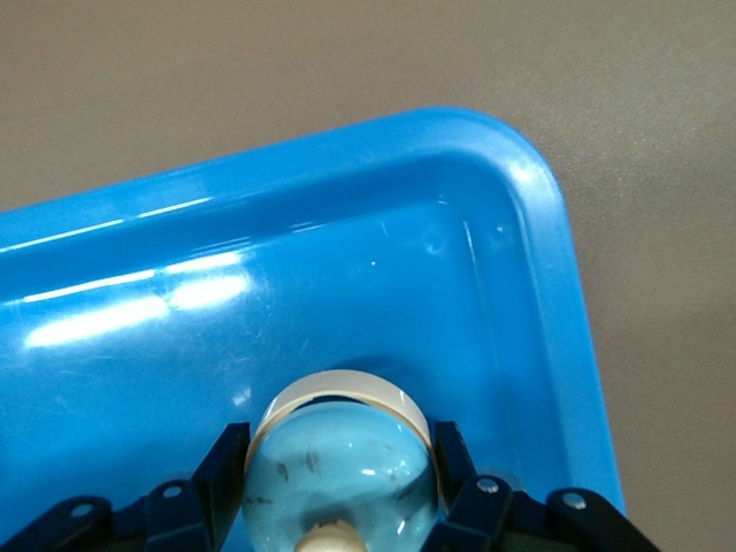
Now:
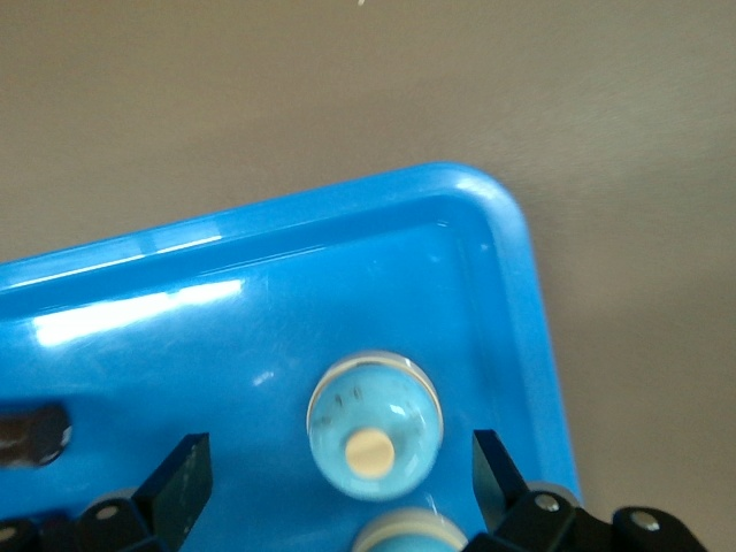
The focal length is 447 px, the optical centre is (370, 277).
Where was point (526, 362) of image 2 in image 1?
[562, 395]
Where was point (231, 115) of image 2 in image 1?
[166, 63]
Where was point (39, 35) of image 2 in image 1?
out of view
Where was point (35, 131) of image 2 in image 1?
out of view
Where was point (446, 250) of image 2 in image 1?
[449, 237]
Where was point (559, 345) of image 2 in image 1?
[603, 366]
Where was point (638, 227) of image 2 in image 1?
[713, 204]
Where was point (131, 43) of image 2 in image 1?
out of view
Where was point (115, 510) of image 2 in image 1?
on the gripper
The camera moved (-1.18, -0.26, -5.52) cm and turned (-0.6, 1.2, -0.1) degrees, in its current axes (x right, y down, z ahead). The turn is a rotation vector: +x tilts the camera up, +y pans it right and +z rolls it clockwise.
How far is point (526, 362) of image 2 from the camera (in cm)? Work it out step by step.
Same point in image 1: (562, 395)
Lens distortion: small
Corrected for the turn = (562, 395) rotated by (0.6, -1.2, 0.1) degrees = (550, 389)
Parallax in y = 389 - 362 = 27 px
Pixels from centre = 389 - 277 = 112 px
Depth = (focal length · move down - pixels from centre · move ahead) / parallax = (447 · (-0.26) - 112 · (-5.52)) / 27 = (-116.22 - (-618.24)) / 27 = 502.02 / 27 = 18.6 cm
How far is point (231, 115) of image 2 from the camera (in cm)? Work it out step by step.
Same point in image 1: (166, 63)
Lens distortion: small
Corrected for the turn = (166, 63) rotated by (0.6, -1.2, 0.1) degrees = (154, 55)
Parallax in x = 154 - 231 = -77 px
Pixels from centre = 154 - 370 = -216 px
Depth = (focal length · move right - pixels from centre · move ahead) / parallax = (447 · (-1.18) - (-216) · (-5.52)) / (-77) = (-527.46 - 1192.32) / (-77) = -1719.78 / (-77) = 22.3 cm
